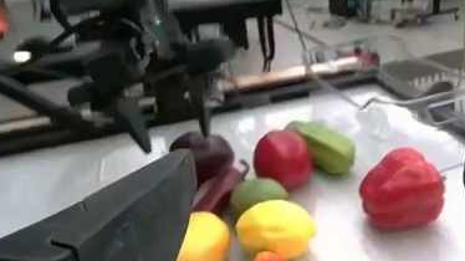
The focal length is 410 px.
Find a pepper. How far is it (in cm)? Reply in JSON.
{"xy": [403, 183], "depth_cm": 37.2}
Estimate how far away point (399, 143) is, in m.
0.549
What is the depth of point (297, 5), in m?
5.971
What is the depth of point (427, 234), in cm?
38.6
